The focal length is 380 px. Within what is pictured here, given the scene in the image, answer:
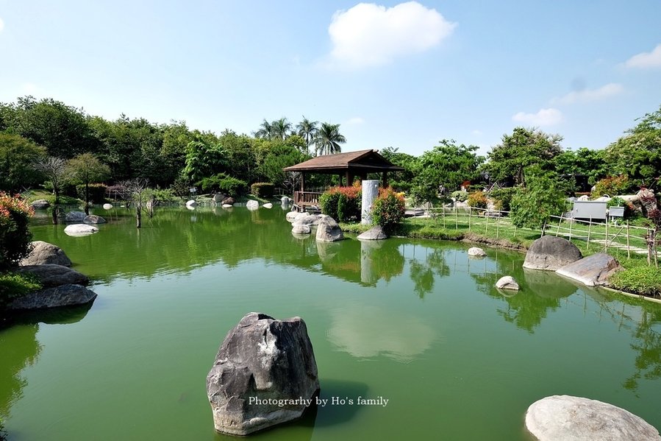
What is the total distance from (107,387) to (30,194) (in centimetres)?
2545

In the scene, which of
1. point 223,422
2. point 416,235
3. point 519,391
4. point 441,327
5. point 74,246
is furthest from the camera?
point 416,235

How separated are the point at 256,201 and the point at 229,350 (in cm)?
3163

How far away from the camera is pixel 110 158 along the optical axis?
116ft

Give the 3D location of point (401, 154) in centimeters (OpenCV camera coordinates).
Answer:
(687, -631, 3647)

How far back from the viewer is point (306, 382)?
4.36 meters

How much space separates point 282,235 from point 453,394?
13894 mm

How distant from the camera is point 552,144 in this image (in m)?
29.0

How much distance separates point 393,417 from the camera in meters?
4.35

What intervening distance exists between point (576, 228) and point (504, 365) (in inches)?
481

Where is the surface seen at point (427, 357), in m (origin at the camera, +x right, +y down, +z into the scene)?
(1.49, 2.10, 5.80)

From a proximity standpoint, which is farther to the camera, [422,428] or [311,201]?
[311,201]

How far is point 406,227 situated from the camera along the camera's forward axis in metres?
17.4

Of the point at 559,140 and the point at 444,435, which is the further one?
the point at 559,140

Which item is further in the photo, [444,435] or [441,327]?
[441,327]

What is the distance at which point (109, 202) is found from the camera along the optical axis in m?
30.5

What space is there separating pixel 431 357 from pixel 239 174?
124 ft

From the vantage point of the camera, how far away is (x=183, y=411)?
14.5 ft

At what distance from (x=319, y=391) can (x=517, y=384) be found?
2.67 m

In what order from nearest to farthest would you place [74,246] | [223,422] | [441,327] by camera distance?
[223,422] < [441,327] < [74,246]

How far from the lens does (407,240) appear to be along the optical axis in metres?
16.2

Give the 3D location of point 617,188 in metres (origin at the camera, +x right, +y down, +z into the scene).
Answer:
(13.58, -1.49, 17.88)

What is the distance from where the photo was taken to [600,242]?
12.1 meters
